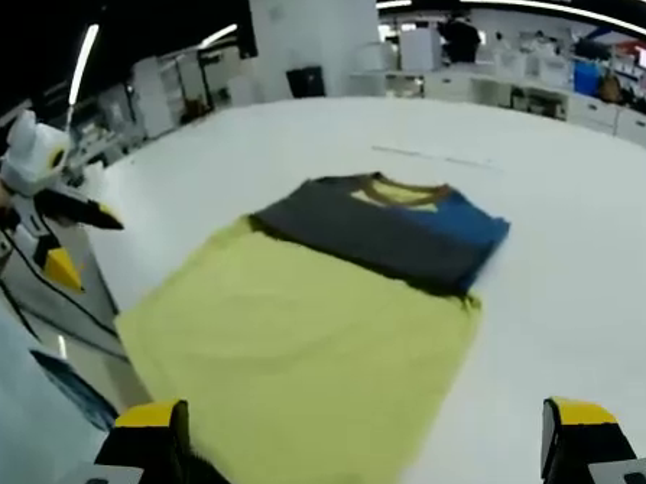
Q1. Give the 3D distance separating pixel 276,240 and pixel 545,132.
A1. Looks like 77.7 cm.

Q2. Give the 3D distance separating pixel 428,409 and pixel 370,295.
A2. Looks like 12.8 cm.

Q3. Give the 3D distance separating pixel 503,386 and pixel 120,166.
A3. Looks like 182.5 cm.

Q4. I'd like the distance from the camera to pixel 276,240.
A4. Approximately 40.3 cm.

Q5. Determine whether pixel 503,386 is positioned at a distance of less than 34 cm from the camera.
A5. Yes

